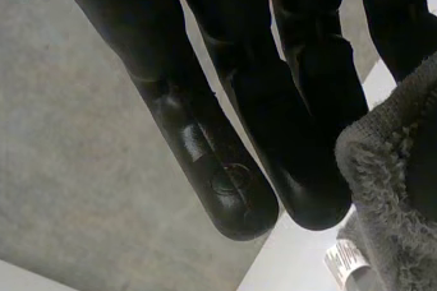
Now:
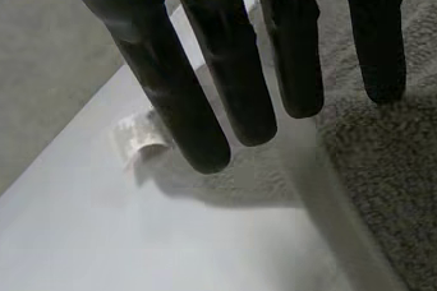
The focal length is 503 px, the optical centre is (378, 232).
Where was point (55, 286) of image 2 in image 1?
out of view
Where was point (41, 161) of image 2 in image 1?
[259, 263]
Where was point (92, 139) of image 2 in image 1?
[297, 246]
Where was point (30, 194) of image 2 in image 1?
out of view
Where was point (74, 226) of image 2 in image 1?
out of view
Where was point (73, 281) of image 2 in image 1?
out of view
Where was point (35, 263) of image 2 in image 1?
out of view
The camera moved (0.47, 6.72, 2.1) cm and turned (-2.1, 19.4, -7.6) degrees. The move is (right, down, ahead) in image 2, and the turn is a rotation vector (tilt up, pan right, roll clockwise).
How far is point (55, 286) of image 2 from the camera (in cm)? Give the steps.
Match in image 1: out of view, so can't triangulate
Depth by eye ≈ 36.3 cm
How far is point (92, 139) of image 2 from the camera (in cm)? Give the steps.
Match in image 1: (297, 246)
Lens distortion: small
Corrected for the turn = (297, 246) rotated by (2.1, -19.4, 7.6) degrees = (105, 204)
Shift in y = 204 - 139 = 65 px
Pixels from centre = 204 - 232 = -28 px
Depth = (focal length * move down - pixels from centre * move ahead) / shift = (503 * 6.72 - (-28) * 2.1) / 65 = (3380.16 - (-58.8)) / 65 = 3438.96 / 65 = 52.9 cm
